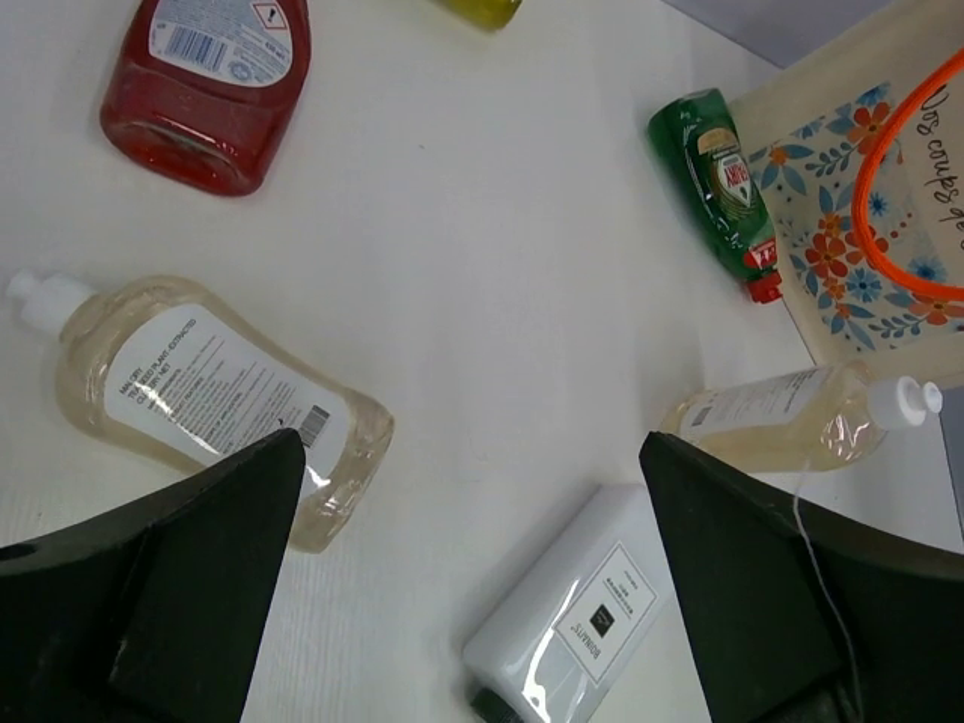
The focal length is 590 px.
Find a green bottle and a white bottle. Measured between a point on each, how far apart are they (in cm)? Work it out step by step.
Green bottle: at (695, 139), depth ~ 52.3 cm
White bottle: at (561, 639), depth ~ 34.6 cm
Gap across the image ~ 39.3 cm
Depth gap = 52.3 - 34.6 = 17.7 cm
Total distance = sqrt(gap across the image**2 + depth gap**2) = sqrt(39.3**2 + 17.7**2) = 43.1 cm
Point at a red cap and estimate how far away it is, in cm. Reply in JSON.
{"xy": [764, 289], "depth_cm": 55.3}
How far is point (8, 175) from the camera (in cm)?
30.1
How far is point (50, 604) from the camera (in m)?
0.061
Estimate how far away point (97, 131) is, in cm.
32.5
